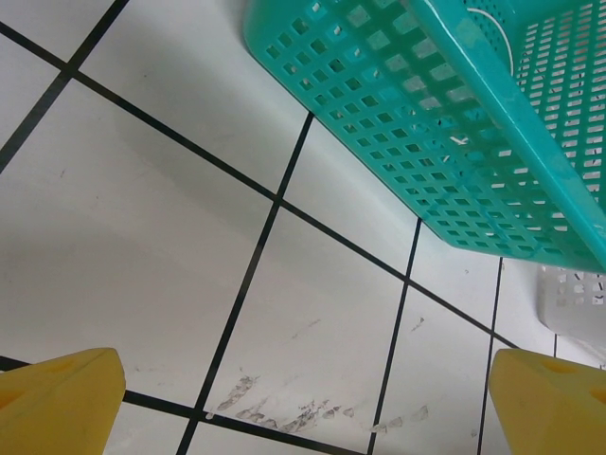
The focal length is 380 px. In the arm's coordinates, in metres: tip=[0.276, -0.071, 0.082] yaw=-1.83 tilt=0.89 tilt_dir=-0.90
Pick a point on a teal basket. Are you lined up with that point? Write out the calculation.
Teal basket: pixel (489, 106)
Spot straight below the gripper: (198, 345)
Gap right in the picture ≈ 0.045 m
Gap up in the picture ≈ 0.073 m
Picture right, in the arm's axes = (cos(yaw), sin(yaw)) = (cos(-1.83), sin(-1.83)) = (-0.256, -0.967)
Picture up, in the arm's axes = (-sin(yaw), cos(yaw)) = (0.967, -0.256)
Move = gap right · picture right + gap up · picture up = 0.045 · (-0.256, -0.967) + 0.073 · (0.967, -0.256) = (0.059, -0.062) m
New position = tip + move = (0.276, -0.071) + (0.059, -0.062) = (0.335, -0.133) m
Distance to move = √(0.059² + (-0.062)²) = 0.086 m
Lined up (within 0.02 m)? 0.086 ≥ 0.02, so no
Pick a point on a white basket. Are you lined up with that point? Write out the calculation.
White basket: pixel (571, 296)
Spot straight below the gripper: (198, 345)
Gap right in the picture ≈ 0.289 m
Gap up in the picture ≈ 0.024 m
Picture right, in the arm's axes = (cos(yaw), sin(yaw)) = (cos(-1.83), sin(-1.83)) = (-0.256, -0.967)
Picture up, in the arm's axes = (-sin(yaw), cos(yaw)) = (0.967, -0.256)
Move = gap right · picture right + gap up · picture up = 0.289 · (-0.256, -0.967) + 0.024 · (0.967, -0.256) = (-0.051, -0.286) m
New position = tip + move = (0.276, -0.071) + (-0.051, -0.286) = (0.225, -0.357) m
Distance to move = √((-0.051)² + (-0.286)²) = 0.291 m
Lined up (within 0.02 m)? 0.291 ≥ 0.02, so no
